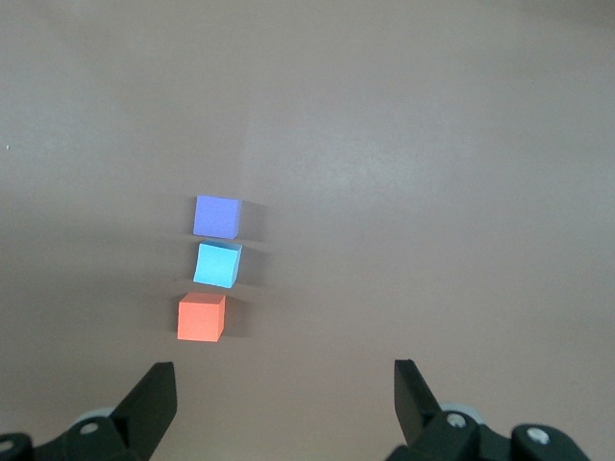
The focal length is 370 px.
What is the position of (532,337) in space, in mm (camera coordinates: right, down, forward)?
(407, 193, 673)

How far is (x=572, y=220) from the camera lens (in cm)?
65.0

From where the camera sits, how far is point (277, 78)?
59.3cm

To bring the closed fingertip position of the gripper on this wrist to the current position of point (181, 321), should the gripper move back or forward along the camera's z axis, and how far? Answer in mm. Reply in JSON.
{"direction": "forward", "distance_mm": 411}

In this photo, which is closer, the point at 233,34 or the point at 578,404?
the point at 233,34

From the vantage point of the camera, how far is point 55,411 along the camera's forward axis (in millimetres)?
636

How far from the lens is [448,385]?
67.6 cm

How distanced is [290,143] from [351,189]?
125 millimetres

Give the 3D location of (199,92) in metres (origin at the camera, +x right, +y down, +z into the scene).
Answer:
(-0.176, -0.222, 0.589)

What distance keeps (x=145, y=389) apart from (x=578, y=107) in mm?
765

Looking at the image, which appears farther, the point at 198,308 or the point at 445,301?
the point at 445,301

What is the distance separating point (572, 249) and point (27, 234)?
92.8 centimetres

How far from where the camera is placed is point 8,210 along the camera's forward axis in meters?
0.590

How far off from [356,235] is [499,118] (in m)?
0.312

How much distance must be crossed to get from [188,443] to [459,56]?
2.676 ft

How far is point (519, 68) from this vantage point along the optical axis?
0.615 meters

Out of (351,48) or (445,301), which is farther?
(445,301)

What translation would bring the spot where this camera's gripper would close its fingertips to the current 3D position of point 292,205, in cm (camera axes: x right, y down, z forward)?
(-1.8, -10.5, 45.6)

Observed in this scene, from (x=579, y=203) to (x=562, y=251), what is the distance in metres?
0.089

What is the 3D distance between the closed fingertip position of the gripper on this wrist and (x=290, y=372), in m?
0.528

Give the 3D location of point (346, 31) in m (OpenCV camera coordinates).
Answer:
(0.058, -0.322, 0.591)

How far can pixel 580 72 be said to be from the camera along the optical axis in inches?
24.45

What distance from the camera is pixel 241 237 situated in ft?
2.041

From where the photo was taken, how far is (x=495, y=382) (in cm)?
68.0

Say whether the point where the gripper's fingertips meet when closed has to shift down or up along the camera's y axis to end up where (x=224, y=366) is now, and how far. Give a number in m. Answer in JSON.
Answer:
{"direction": "down", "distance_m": 0.175}
